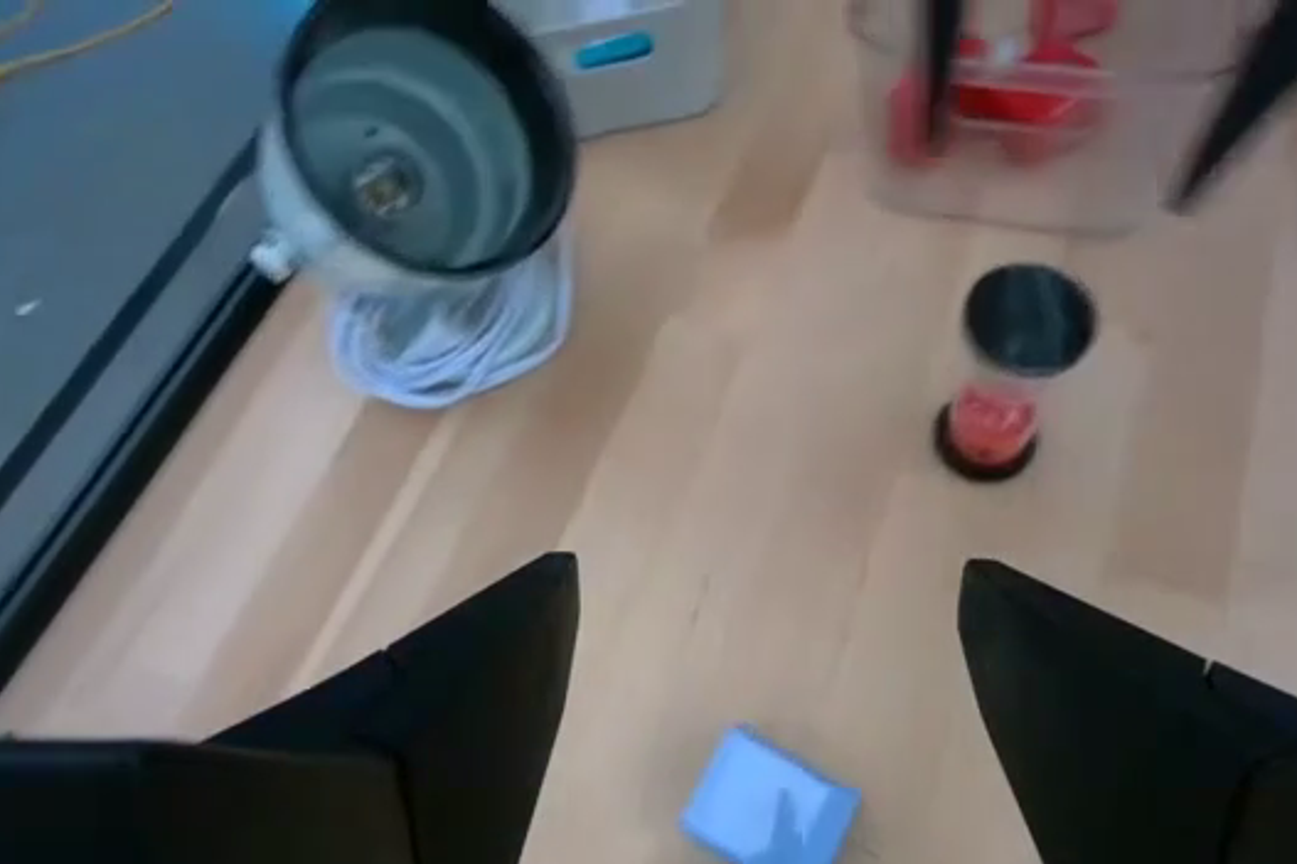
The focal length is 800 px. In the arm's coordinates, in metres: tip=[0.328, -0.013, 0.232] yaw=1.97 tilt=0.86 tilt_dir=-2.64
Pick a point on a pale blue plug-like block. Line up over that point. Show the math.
Pale blue plug-like block: at (769, 806)
Spot straight below the gripper: (789, 781)
Offset right in the picture ≈ -0.008 m
Offset up in the picture ≈ -0.009 m
Picture right, in the arm's axes = (cos(yaw), sin(yaw)) = (cos(1.97), sin(1.97)) = (-0.389, 0.921)
Picture up, in the arm's axes = (-sin(yaw), cos(yaw)) = (-0.921, -0.389)
Move = offset right × picture right + offset up × picture up = -0.008 × (-0.389, 0.921) + (-0.009) × (-0.921, -0.389) = (0.011, -0.004) m
New position = tip + move = (0.328, -0.013) + (0.011, -0.004) = (0.339, -0.017) m
Distance to move = √(0.011² + (-0.004)²) = 0.012 m
Lined up to begin with (within 0.02 m)? 0.012 < 0.02, so yes
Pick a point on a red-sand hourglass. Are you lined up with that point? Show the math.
Red-sand hourglass: at (1017, 370)
Spot straight below the gripper: (789, 781)
Offset right in the picture ≈ 0.088 m
Offset up in the picture ≈ 0.123 m
Picture right, in the arm's axes = (cos(yaw), sin(yaw)) = (cos(1.97), sin(1.97)) = (-0.389, 0.921)
Picture up, in the arm's axes = (-sin(yaw), cos(yaw)) = (-0.921, -0.389)
Move = offset right × picture right + offset up × picture up = 0.088 × (-0.389, 0.921) + 0.123 × (-0.921, -0.389) = (-0.148, 0.033) m
New position = tip + move = (0.328, -0.013) + (-0.148, 0.033) = (0.180, 0.020) m
Distance to move = √((-0.148)² + 0.033²) = 0.152 m
Lined up (within 0.02 m)? 0.152 ≥ 0.02, so no
